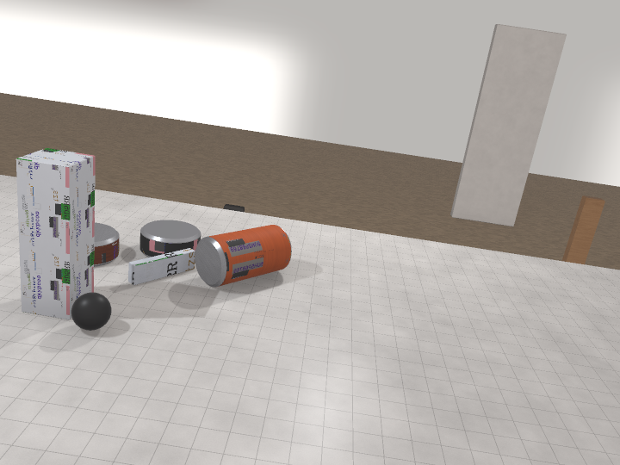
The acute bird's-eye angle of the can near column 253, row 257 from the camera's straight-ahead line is 42°.
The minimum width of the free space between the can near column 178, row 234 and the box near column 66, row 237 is 5 in.
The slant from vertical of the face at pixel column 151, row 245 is 0°.
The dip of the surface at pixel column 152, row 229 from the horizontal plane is 0°.
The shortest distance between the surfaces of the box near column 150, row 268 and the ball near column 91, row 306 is 4 in.
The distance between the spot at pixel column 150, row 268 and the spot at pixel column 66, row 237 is 6 in.
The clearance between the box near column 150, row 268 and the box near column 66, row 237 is 2 in.
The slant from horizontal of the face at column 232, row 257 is 63°.
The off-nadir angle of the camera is 71°.
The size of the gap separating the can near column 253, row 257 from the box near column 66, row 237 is 5 in.
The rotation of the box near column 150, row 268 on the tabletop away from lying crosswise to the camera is 49°.
